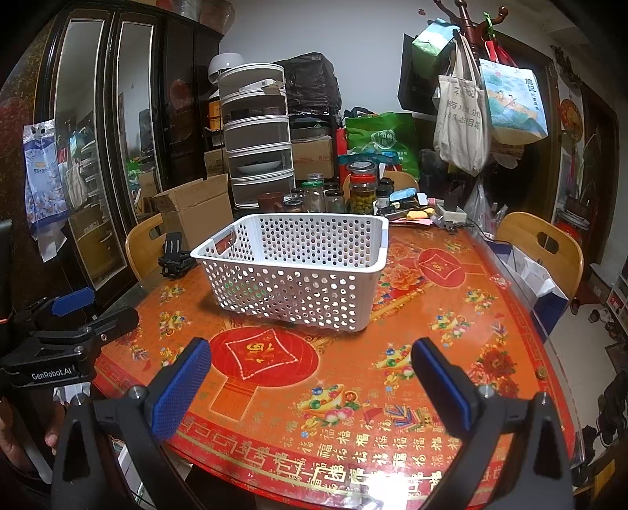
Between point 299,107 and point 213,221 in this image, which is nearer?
point 213,221

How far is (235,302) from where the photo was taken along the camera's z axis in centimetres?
39.3

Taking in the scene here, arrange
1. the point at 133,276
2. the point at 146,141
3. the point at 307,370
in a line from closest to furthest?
the point at 307,370, the point at 133,276, the point at 146,141

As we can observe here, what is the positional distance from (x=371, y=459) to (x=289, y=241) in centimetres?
44.5

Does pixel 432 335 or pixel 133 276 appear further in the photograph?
pixel 133 276

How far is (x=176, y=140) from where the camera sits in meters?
1.042

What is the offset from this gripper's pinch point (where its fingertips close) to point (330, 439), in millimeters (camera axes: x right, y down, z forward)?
(20, 153, 91)

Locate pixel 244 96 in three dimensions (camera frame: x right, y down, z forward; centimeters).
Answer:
(-21.8, -56.4, 61.9)

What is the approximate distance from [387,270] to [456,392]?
464 millimetres

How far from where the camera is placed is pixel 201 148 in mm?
1225

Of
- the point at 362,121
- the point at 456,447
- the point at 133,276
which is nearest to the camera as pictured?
the point at 456,447

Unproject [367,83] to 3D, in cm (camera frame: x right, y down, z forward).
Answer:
(36.4, -119.5, 118.6)

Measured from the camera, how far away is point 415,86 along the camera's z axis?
2.517ft

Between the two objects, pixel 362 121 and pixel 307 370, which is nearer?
pixel 307 370

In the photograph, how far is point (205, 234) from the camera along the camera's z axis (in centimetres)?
69.1

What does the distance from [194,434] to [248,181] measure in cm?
76.1

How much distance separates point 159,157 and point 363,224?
1048 millimetres

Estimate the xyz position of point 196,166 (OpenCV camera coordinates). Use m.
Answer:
(-0.684, -0.609, 1.229)

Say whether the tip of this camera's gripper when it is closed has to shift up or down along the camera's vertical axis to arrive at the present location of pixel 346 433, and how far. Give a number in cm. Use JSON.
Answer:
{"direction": "down", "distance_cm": 14.9}

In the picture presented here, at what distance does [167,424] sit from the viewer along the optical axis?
0.062 meters

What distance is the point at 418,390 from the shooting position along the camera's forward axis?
10.19 inches

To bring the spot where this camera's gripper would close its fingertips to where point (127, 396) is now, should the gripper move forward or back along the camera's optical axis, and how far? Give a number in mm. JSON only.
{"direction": "back", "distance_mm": 71}

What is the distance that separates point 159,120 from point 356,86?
118.6 centimetres

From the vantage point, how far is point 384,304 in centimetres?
41.5

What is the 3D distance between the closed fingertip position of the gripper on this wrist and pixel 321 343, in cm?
23.7

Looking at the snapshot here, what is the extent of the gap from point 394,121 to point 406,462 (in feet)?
4.408

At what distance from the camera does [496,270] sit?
47.1 centimetres
